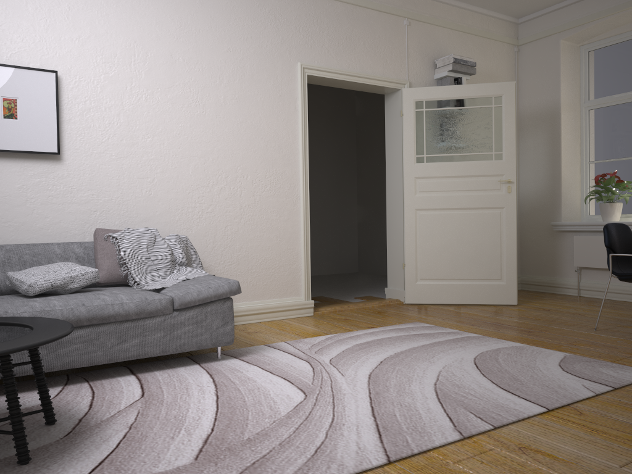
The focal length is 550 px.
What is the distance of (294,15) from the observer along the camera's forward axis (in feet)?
15.9

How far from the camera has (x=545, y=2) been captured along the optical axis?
19.5 feet

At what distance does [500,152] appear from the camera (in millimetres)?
5312

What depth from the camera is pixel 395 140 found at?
5.62 metres

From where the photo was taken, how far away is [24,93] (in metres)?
3.65

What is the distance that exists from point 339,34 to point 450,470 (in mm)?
4239

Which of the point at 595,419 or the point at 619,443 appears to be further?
the point at 595,419

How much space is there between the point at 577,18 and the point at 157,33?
14.3ft

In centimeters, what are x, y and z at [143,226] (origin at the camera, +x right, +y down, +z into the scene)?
(-148, -8, 415)

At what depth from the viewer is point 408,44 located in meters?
5.57

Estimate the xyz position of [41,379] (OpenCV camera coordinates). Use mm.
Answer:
(-1226, 587, 2264)

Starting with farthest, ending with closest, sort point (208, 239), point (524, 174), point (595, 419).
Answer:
point (524, 174), point (208, 239), point (595, 419)

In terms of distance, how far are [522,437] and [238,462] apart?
1078mm

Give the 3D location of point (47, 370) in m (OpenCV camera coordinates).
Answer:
(-1.48, 0.67, 2.79)

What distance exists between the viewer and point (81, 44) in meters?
3.90

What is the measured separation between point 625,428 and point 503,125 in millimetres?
3643

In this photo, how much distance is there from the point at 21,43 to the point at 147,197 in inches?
51.6

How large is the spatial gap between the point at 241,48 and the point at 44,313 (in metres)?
2.75

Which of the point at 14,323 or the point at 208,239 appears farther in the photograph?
the point at 208,239

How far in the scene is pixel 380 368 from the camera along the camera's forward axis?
3.10 m

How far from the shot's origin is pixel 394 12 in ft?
17.8

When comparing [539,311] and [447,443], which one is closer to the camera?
[447,443]

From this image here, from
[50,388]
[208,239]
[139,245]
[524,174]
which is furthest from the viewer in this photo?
[524,174]
